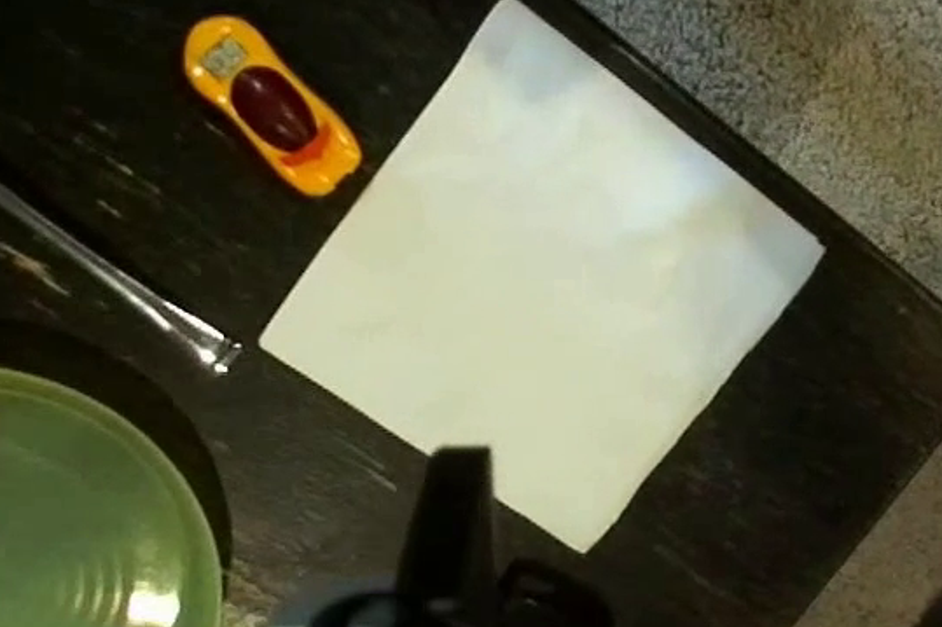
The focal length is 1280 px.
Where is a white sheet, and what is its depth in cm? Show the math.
Location: (547, 276)
Edge pixels: (425, 448), (668, 119)
Size in pixels = √((668 - 425)² + (448 - 119)²) = 409 px
Physical size ≈ 16.4 cm
Depth = focal length · physical size / size in pixels = 1280 · 16.4 / 409 = 51.3 cm
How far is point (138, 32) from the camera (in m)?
0.462
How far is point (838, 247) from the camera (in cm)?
52.8
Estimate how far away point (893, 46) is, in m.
0.917
